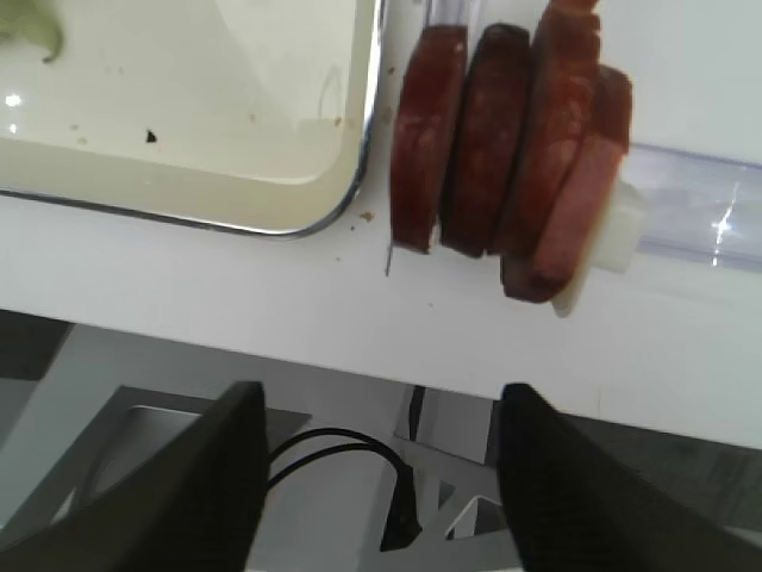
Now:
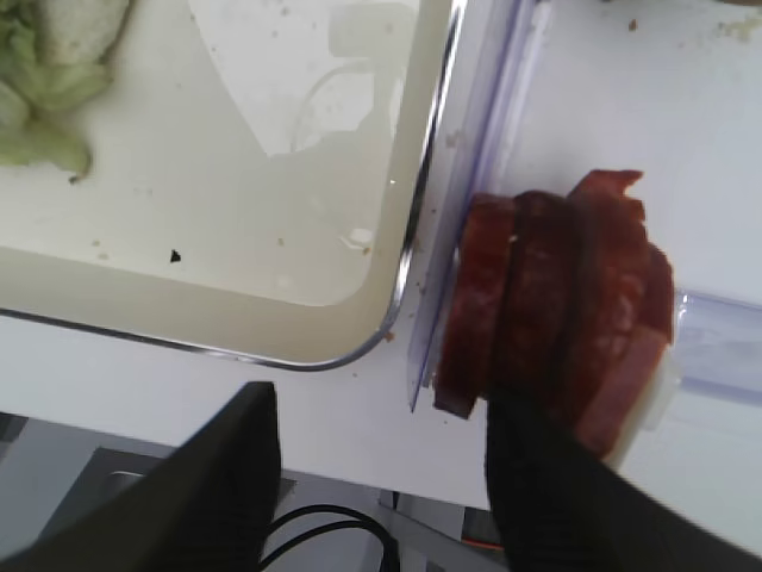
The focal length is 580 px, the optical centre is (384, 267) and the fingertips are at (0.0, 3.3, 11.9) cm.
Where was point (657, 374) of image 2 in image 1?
[616, 191]
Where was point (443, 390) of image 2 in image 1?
[399, 224]
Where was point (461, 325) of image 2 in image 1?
[405, 146]
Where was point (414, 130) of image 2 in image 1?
out of view
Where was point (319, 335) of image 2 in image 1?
[295, 207]
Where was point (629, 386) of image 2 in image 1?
[586, 204]
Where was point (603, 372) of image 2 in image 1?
[554, 182]
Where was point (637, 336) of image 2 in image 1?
[590, 146]
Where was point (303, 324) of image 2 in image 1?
[279, 200]
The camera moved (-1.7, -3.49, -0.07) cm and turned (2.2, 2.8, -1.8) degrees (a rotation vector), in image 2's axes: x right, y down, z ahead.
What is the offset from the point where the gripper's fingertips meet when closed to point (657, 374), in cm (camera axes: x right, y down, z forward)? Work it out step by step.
Match in image 1: (616, 191)
Lens distortion: small
With the camera's turn undone = (616, 191) rotated by (-2.2, -2.8, 1.8) degrees = (585, 221)
Shift in y = 221 - 374 = -153 px
Pixels from centre = 221 - 267 = -46 px
Depth = (focal length · move down - pixels from centre · move ahead) / shift = (580 · (-3.49) - (-46) · (-0.07)) / (-153) = (-2024.2 - 3.22) / (-153) = -2027.42 / (-153) = 13.3 cm
Right of the camera = (x - centre x) · depth / focal length = (657 - 384) · 13.3 / 580 = 6.3 cm
Down from the camera = (y - centre y) · depth / focal length = (374 - 267) · 13.3 / 580 = 2.5 cm
From the fingertips = (right, down, depth) - fingertips = (6.3, 2.5, 13.3) - (0.0, 3.3, 11.9) = (6.3, -0.8, 1.4) cm
Is that point where the fingertips would close? no
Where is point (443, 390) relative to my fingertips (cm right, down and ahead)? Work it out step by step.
Match in image 1: (399, 224)
Lens distortion: small
With the camera's turn undone = (399, 224) rotated by (-2.2, -2.8, 1.8) degrees = (372, 246)
Shift in y = 246 - 390 = -144 px
Pixels from centre = 246 - 267 = -21 px
Depth = (focal length · move down - pixels from centre · move ahead) / shift = (580 · (-3.49) - (-21) · (-0.07)) / (-144) = (-2024.2 - 1.47) / (-144) = -2025.67 / (-144) = 14.1 cm
Right of the camera = (x - centre x) · depth / focal length = (443 - 384) · 14.1 / 580 = 1.4 cm
Down from the camera = (y - centre y) · depth / focal length = (390 - 267) · 14.1 / 580 = 3.0 cm
From the fingertips = (right, down, depth) - fingertips = (1.4, 3.0, 14.1) - (0.0, 3.3, 11.9) = (1.4, -0.3, 2.2) cm
Is that point where the fingertips would close? no
